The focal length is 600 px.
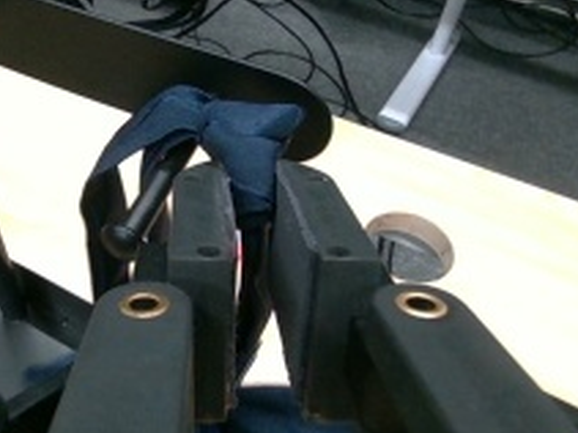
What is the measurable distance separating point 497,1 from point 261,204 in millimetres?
1971

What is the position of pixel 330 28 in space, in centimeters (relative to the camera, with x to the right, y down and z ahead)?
(11.0, -52.2, 167.0)

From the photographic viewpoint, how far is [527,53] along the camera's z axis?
170.2cm

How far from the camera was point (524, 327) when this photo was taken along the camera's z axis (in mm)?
321

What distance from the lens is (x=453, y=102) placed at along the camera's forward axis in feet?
4.98

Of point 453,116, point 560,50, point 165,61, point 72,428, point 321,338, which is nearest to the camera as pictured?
point 72,428

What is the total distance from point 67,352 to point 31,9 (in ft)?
0.61

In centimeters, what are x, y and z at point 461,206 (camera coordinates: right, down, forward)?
(10.0, -0.6, 37.0)

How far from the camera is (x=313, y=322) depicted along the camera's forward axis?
80mm

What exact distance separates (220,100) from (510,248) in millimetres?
285

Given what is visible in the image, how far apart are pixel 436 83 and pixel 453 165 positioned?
1.23 m

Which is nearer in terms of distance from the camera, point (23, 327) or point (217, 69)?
point (217, 69)

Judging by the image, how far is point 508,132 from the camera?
1.47 meters

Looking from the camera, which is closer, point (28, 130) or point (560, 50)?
point (28, 130)

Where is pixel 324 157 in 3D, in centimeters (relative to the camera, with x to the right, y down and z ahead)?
(2.1, -3.7, 38.3)

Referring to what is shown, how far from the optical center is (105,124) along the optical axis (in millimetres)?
376

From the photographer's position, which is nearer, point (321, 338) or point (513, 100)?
point (321, 338)

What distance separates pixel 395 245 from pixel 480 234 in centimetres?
5.1

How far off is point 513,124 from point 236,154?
1.51m

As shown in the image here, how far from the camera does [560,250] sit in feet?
1.18

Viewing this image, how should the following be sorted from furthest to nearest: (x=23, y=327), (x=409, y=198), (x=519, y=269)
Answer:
(x=409, y=198)
(x=519, y=269)
(x=23, y=327)

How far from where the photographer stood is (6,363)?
0.26 m

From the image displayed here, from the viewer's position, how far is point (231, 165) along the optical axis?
0.10m
